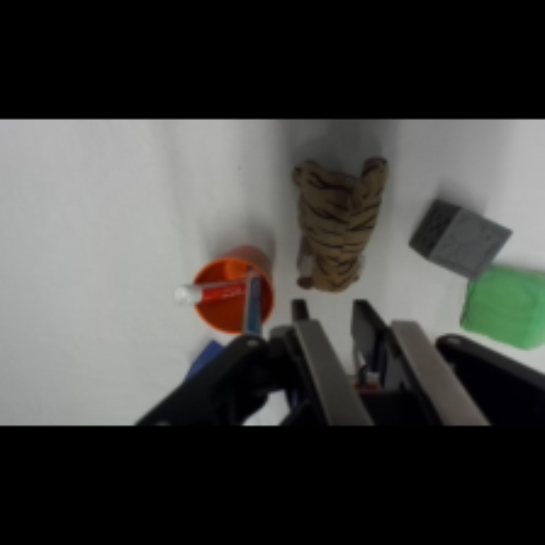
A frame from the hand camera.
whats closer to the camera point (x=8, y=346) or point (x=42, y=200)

Point (x=42, y=200)

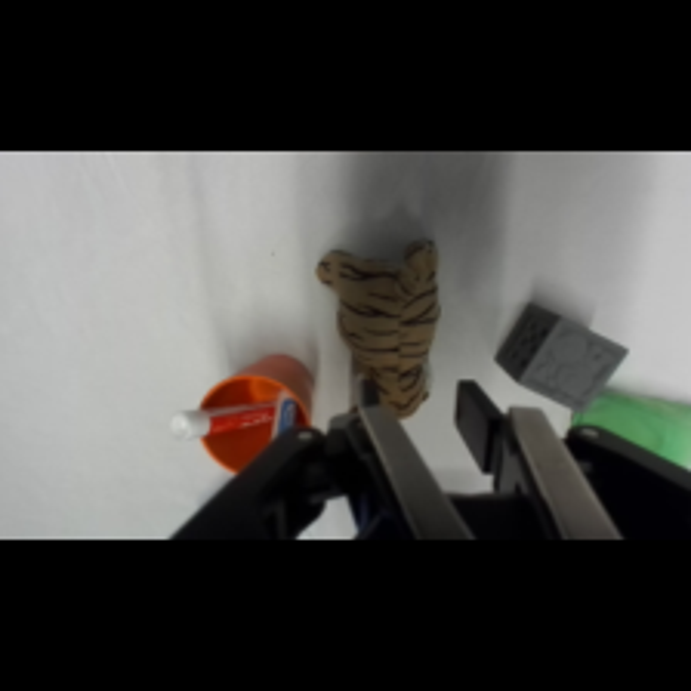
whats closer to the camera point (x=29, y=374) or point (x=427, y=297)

Point (x=427, y=297)

